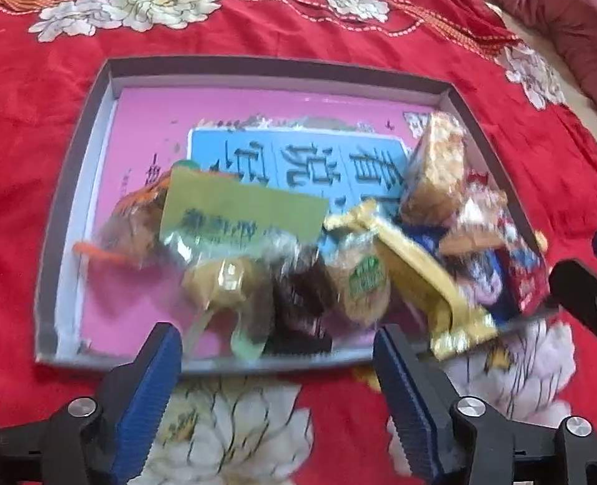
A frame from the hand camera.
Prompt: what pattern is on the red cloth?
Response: large white flowers

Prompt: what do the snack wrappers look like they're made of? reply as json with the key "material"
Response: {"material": "plastic"}

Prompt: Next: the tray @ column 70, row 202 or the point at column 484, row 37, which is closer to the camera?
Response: the tray @ column 70, row 202

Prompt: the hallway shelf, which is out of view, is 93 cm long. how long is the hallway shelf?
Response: the hallway shelf is 93 cm long.

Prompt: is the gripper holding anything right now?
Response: no, its fingers are open and there's nothing between them.

